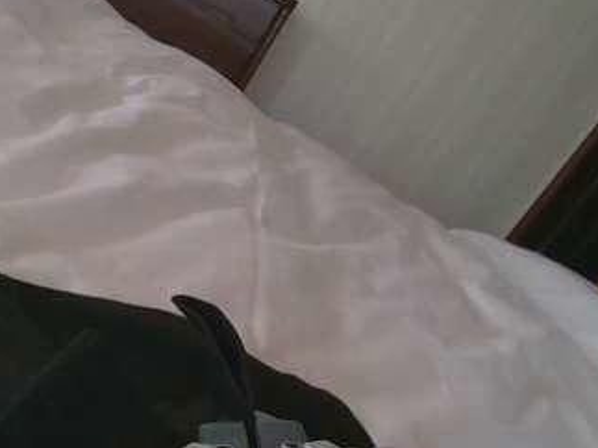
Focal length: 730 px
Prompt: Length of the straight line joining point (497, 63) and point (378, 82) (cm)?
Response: 55.0

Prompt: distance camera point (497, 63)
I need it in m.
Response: 3.584

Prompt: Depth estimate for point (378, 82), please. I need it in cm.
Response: 355.3

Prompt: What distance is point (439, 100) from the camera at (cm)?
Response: 361.1

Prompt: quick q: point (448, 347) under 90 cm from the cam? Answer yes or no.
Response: yes

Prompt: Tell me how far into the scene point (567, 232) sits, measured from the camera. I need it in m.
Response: 3.696

